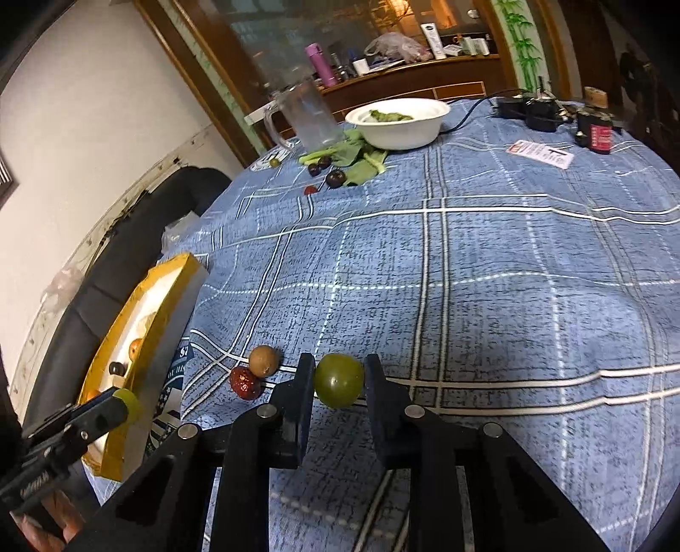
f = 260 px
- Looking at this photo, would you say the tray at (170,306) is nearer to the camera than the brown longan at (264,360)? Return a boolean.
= False
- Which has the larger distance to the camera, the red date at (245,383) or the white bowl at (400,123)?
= white bowl
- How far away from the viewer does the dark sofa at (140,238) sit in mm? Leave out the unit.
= 920
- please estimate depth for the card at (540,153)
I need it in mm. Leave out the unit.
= 209
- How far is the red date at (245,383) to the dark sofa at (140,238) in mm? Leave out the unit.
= 1158
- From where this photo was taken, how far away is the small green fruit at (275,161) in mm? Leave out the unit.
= 519
